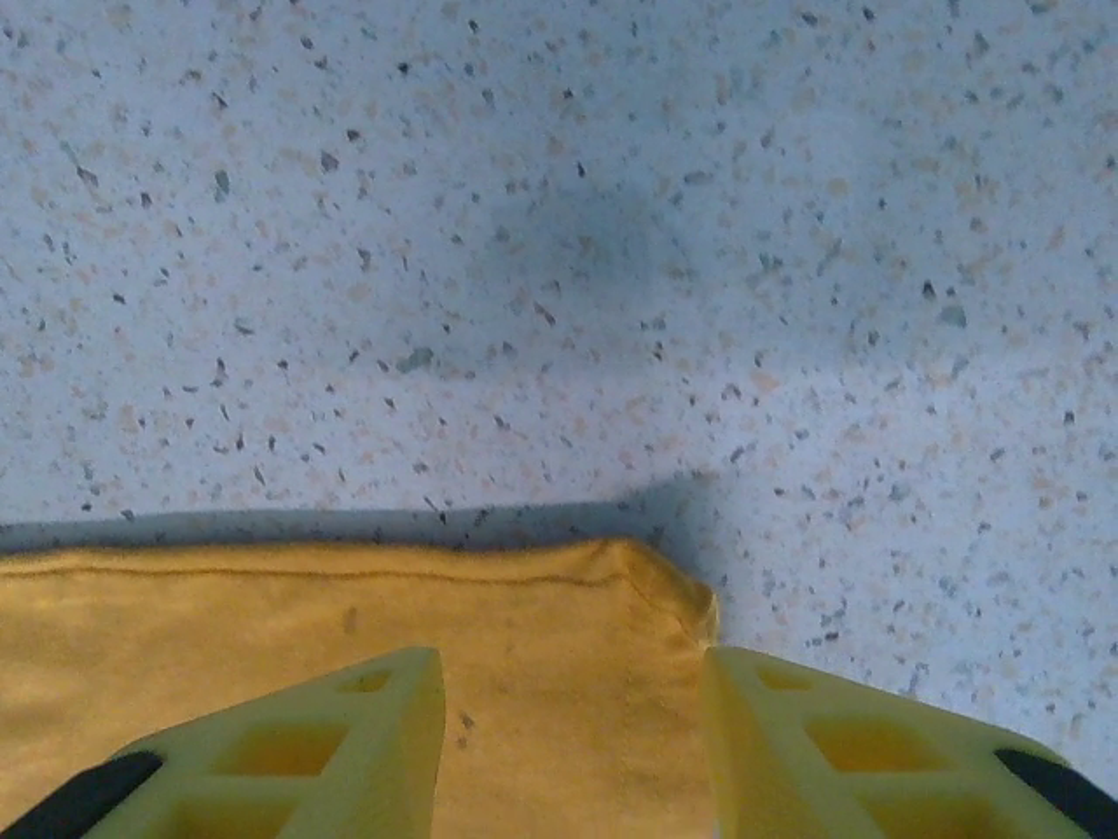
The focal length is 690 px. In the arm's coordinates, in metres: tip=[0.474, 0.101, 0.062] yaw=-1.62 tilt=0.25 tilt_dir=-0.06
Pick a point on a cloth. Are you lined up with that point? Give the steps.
Cloth: pixel (572, 645)
Spot straight below the gripper: (570, 557)
Offset right in the picture ≈ 0.000 m
Offset up in the picture ≈ -0.020 m
Picture right, in the arm's axes = (cos(yaw), sin(yaw)) = (cos(-1.62), sin(-1.62)) = (-0.049, -0.999)
Picture up, in the arm's axes = (-sin(yaw), cos(yaw)) = (0.999, -0.049)
Move = offset right · picture right + offset up · picture up = 0.000 · (-0.049, -0.999) + (-0.020) · (0.999, -0.049) = (-0.020, 0.001) m
Target = tip + move = (0.474, 0.101) + (-0.020, 0.001) = (0.454, 0.102) m
Distance to move = √((-0.020)² + 0.001²) = 0.02002 m
Lined up (within 0.02 m)? 0.02002 ≥ 0.02, so no
